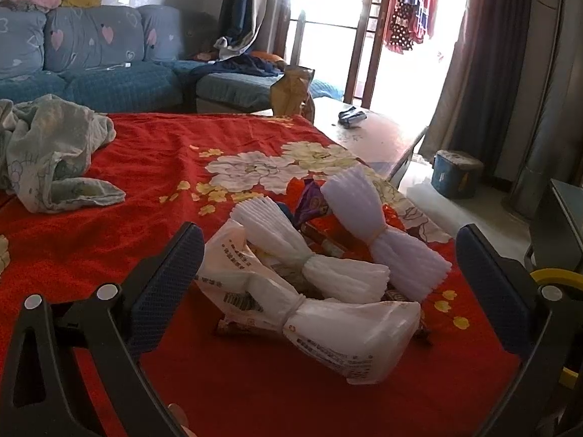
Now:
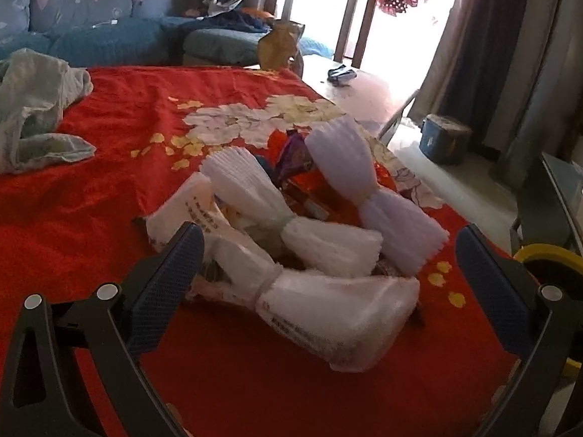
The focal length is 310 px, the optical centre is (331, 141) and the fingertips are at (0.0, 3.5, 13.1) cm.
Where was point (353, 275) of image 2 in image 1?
[365, 302]
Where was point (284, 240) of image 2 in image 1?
[305, 275]
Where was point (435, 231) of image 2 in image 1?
[440, 264]
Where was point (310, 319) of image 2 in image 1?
[330, 338]
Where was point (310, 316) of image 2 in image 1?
[330, 335]
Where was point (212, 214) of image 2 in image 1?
[245, 254]
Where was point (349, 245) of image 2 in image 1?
[361, 278]
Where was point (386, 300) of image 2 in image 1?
[393, 320]
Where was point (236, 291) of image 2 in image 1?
[266, 317]
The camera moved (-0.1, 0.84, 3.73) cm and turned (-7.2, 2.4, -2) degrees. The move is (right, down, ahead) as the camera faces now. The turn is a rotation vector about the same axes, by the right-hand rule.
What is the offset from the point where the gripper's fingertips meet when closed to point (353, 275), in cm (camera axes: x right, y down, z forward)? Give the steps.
In image 1: (365, 302)
Lens distortion: too large to triangulate
Depth by eye ≈ 17.4 cm
Right of the camera ≈ 1.3 cm
Down from the camera ≈ 8.1 cm
From the fingertips = (right, down, depth) - fingertips = (1.3, 8.1, 17.4) - (0.0, 3.5, 13.1) = (1.3, 4.6, 4.3) cm
If I closed now, would that point be between the fingertips? no
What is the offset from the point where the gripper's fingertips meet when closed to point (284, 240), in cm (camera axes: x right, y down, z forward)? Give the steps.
In image 1: (305, 275)
Lens distortion: too large to triangulate
Depth by eye ≈ 20.3 cm
Right of the camera ≈ -3.3 cm
Down from the camera ≈ 6.8 cm
From the fingertips = (right, down, depth) - fingertips = (-3.3, 6.8, 20.3) - (0.0, 3.5, 13.1) = (-3.3, 3.3, 7.2) cm
If I closed now, would that point be between the fingertips? no
